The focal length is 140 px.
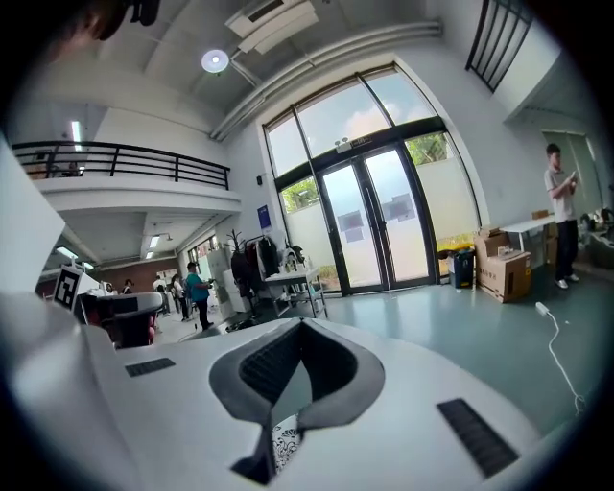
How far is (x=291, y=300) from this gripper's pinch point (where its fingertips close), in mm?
1882

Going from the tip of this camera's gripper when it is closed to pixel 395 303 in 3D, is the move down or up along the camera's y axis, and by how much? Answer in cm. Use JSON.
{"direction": "down", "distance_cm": 71.9}

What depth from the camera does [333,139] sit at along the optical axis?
2302mm

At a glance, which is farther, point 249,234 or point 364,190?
point 249,234

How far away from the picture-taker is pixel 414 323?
1.22 meters

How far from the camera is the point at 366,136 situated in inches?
78.67

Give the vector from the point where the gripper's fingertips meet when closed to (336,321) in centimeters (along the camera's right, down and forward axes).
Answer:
(42.2, 92.1, 165.9)

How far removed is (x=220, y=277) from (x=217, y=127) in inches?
149.98

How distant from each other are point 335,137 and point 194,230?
4762mm

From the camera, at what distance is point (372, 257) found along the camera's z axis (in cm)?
228.4

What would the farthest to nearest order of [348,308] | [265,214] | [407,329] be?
[265,214], [348,308], [407,329]

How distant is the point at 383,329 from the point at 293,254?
1.69 m

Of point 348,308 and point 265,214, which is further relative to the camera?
point 265,214

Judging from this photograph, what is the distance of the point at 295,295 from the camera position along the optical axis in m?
1.97

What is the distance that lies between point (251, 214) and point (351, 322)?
8.962ft

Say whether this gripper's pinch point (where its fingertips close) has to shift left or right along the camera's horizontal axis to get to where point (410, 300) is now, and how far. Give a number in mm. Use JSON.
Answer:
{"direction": "right", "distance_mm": 1457}

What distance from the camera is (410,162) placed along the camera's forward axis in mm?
1797

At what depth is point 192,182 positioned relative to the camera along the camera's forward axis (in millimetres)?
2437

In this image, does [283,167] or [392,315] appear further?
[283,167]

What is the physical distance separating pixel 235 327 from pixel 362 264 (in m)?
2.25

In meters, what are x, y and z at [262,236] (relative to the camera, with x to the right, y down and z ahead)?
(-0.829, -0.224, 2.773)

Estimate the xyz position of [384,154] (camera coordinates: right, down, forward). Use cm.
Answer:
(131.9, -154.4, 198.7)

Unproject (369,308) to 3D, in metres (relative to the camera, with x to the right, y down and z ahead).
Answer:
(0.915, 0.851, 1.851)

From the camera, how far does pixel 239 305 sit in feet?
9.21

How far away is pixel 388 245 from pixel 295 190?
2.02m

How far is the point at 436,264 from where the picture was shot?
1.79m

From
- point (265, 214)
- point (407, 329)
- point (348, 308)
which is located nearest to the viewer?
point (407, 329)
